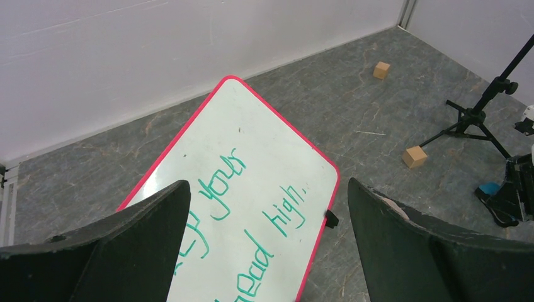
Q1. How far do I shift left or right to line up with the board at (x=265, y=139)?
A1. 0.6 centimetres left

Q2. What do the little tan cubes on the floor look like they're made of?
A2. They look like they're made of wood or cardboard.

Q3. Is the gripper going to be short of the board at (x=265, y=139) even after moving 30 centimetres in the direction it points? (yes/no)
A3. no

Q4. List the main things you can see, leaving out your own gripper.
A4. Whiteboard with green writing, tan cubes, black tripod stand, grey floor, pale wall

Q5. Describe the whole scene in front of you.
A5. You're looking down at a grey floor beside a pale wall, with a red-edged whiteboard covered in green handwriting between your dark gripper fingers. Two small tan cubes sit on the floor beyond it. A black tripod stand and some other dark items are off to the right.

